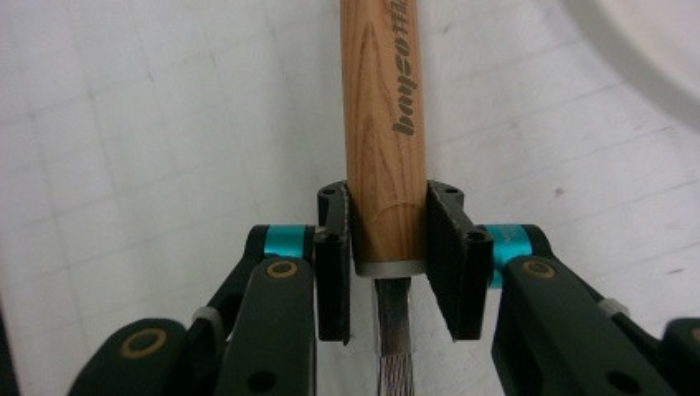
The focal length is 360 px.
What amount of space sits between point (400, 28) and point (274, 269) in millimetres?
62

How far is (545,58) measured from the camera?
0.407 feet

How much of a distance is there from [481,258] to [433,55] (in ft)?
0.286

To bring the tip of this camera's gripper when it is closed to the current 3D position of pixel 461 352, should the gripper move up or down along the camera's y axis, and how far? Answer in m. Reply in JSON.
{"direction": "down", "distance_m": 0.044}

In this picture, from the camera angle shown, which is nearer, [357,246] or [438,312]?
[357,246]

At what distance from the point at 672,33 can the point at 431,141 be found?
0.081 metres

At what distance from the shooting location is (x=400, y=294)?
0.081 meters

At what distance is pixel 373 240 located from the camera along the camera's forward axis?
0.261ft

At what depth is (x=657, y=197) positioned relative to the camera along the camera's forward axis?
0.118 metres

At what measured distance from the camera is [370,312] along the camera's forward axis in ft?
0.389

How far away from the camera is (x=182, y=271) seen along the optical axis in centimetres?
12.4

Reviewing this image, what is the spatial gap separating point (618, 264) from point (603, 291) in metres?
0.010

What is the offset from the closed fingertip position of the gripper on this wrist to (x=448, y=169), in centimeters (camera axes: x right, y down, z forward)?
(2.5, -1.6, 1.0)

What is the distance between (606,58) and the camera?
122mm

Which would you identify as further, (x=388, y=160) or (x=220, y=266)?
(x=220, y=266)

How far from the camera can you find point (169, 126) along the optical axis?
12.9cm

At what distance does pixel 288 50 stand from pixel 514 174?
0.090 metres

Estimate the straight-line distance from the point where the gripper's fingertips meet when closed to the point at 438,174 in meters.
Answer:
0.028

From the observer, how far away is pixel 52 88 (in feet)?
0.435

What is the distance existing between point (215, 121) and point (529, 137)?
0.110 metres

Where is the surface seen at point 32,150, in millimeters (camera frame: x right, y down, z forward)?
(-117, -17, 131)

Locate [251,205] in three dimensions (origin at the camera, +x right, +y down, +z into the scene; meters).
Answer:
(-0.034, 0.003, 0.125)

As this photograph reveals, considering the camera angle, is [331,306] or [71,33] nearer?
[331,306]

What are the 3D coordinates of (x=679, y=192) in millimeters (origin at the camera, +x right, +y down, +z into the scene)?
(109, -2, 118)

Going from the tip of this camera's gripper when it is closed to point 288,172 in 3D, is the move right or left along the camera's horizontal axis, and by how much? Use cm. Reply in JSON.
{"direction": "left", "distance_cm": 3.0}
